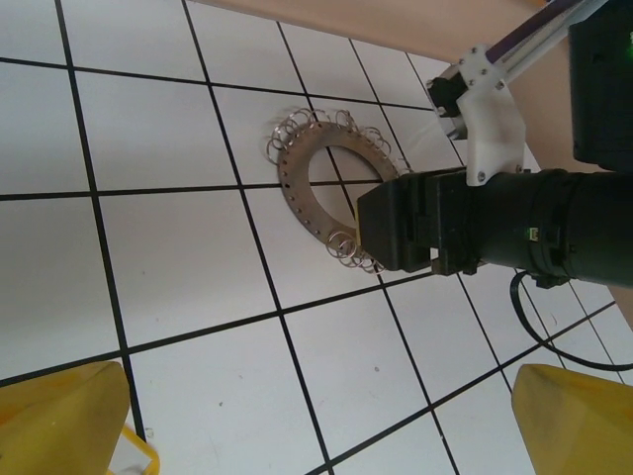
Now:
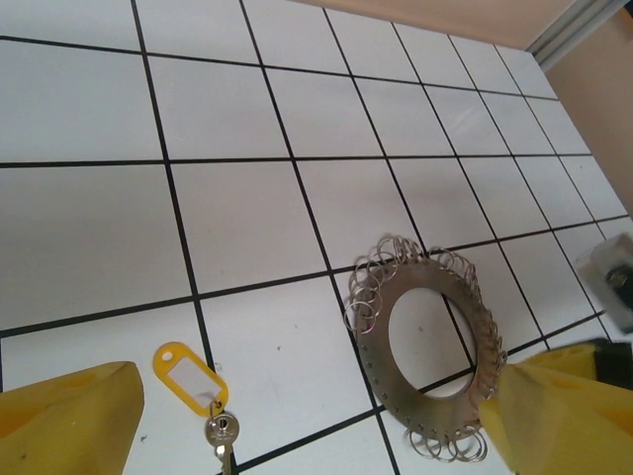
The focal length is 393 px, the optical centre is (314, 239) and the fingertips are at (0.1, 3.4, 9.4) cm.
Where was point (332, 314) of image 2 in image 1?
[280, 358]
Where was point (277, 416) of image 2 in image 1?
out of view
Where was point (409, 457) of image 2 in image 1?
out of view
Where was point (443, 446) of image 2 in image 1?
out of view
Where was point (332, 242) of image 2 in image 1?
[281, 282]
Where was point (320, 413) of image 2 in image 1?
[267, 472]
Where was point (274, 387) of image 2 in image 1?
[214, 449]
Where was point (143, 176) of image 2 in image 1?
[67, 211]
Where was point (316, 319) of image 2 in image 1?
[263, 366]
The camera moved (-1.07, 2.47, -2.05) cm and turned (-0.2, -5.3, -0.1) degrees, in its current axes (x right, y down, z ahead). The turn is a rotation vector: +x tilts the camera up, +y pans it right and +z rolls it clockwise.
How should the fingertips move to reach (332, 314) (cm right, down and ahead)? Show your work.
In image 1: (280, 358)
Lens distortion: small
With the camera's turn undone = (280, 358) rotated by (0.2, 5.3, 0.1) degrees = (316, 356)
Shift in y = 356 - 314 = 42 px
Pixels from centre = 356 - 239 = 117 px
Depth = (focal length · move down - pixels from centre · move ahead) / shift = (393 · 2.47 - 117 · (-2.05)) / 42 = (970.71 - (-239.85)) / 42 = 1210.56 / 42 = 28.8 cm
Right of the camera = (x - centre x) · depth / focal length = (332 - 314) · 28.8 / 393 = 1.3 cm
Down from the camera = (y - centre y) · depth / focal length = (314 - 239) · 28.8 / 393 = 5.5 cm
From the fingertips = (right, down, depth) - fingertips = (1.3, 5.5, 28.8) - (0.1, 3.4, 9.4) = (1.2, 2.1, 19.4) cm
If I closed now, would that point be between the fingertips? no
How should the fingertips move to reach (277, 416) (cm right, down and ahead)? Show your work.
In image 1: out of view, so can't triangulate
Estimated depth ≈ 23.5 cm
Right of the camera = (x - centre x) · depth / focal length = (277 - 314) · 23.5 / 393 = -2.2 cm
Down from the camera = (y - centre y) · depth / focal length = (416 - 239) · 23.5 / 393 = 10.6 cm
From the fingertips = (right, down, depth) - fingertips = (-2.2, 10.6, 23.5) - (0.1, 3.4, 9.4) = (-2.3, 7.2, 14.1) cm
If I closed now, would that point be between the fingertips? no
